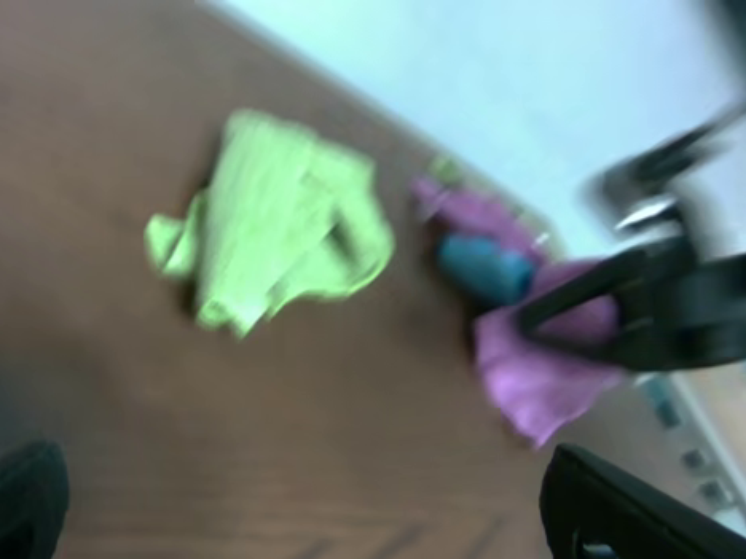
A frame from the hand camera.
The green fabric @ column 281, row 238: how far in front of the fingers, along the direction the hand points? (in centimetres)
22.7 centimeters
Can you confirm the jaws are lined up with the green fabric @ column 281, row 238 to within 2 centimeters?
no
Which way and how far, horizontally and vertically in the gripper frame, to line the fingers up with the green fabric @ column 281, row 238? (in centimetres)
1.2 centimeters to the left, then 4.0 centimeters down
